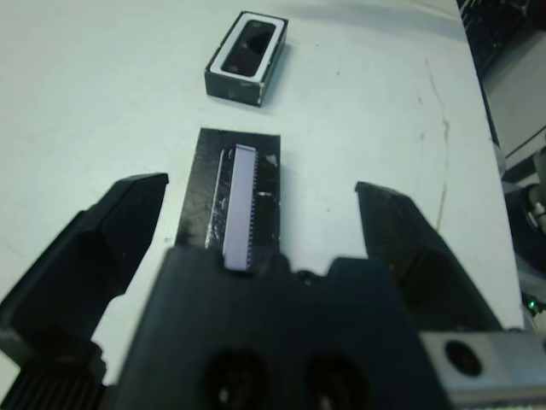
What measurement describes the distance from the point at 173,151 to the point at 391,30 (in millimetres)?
297

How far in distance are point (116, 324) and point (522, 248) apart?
346mm

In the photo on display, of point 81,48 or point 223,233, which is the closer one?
point 223,233

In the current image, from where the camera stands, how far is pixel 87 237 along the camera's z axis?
67mm

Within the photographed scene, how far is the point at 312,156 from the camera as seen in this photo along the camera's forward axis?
195mm

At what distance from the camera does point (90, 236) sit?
0.068m

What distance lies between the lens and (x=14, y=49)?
242mm

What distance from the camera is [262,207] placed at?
0.457ft

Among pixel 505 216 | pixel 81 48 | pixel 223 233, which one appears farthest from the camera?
pixel 81 48

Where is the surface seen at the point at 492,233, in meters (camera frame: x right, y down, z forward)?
(0.163, 0.019, 0.173)

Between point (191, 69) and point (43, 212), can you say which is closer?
point (43, 212)

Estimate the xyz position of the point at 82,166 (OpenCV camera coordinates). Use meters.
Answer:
(-0.123, -0.027, 0.176)

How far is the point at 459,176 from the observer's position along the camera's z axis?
7.67 inches

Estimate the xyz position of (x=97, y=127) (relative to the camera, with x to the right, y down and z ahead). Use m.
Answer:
(-0.124, -0.061, 0.195)

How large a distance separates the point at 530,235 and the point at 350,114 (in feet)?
0.684

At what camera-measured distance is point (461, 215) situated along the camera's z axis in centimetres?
17.8

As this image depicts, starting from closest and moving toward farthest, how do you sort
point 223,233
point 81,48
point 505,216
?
point 223,233, point 505,216, point 81,48

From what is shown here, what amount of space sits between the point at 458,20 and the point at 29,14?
1.760 feet

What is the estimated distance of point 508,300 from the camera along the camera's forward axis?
15.1cm

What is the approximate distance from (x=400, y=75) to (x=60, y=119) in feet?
1.021

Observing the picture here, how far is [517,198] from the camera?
25.2 cm

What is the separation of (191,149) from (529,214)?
1.049 ft
